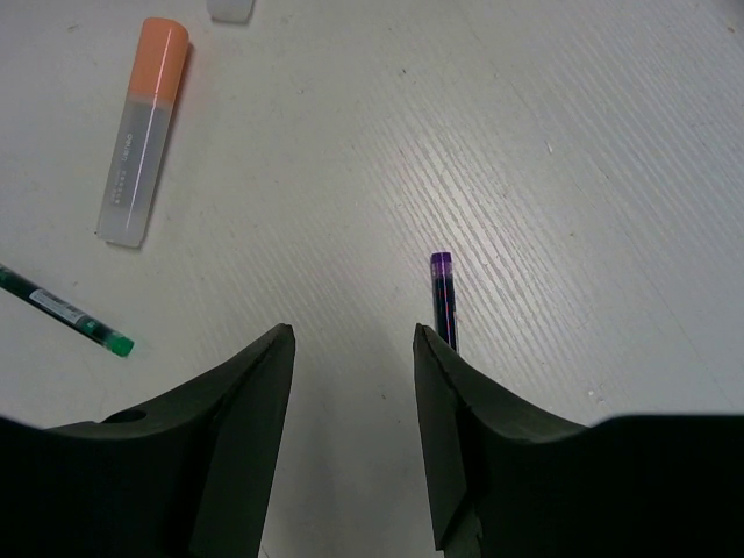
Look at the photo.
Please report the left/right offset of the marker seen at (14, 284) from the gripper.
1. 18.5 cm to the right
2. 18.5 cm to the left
2
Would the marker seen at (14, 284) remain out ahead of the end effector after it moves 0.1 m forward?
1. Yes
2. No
2
